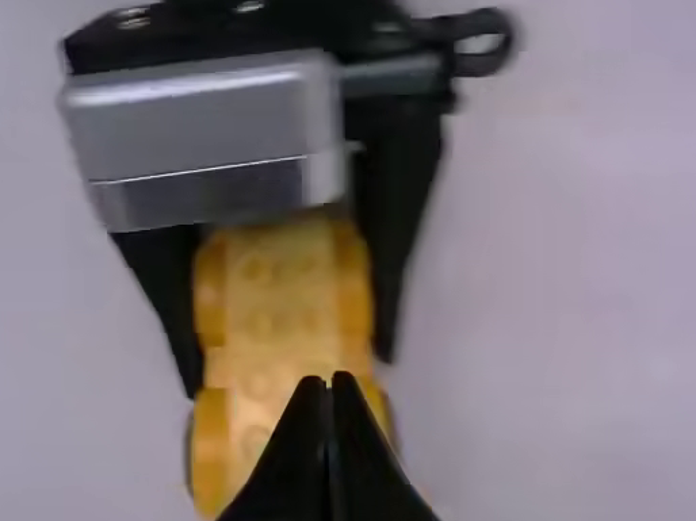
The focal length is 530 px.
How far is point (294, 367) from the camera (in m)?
0.151
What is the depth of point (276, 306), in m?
0.156
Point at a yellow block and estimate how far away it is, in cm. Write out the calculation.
Pixel: (283, 297)
Edges: (205, 373), (370, 351)
Size in pixels = √((370 - 205)² + (373 - 351)²) = 166 px
Actual size ≈ 4.9 cm
Depth = focal length × actual size / size in pixels = 530 × 4.9 / 166 = 15.6 cm
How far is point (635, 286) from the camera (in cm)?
20.2
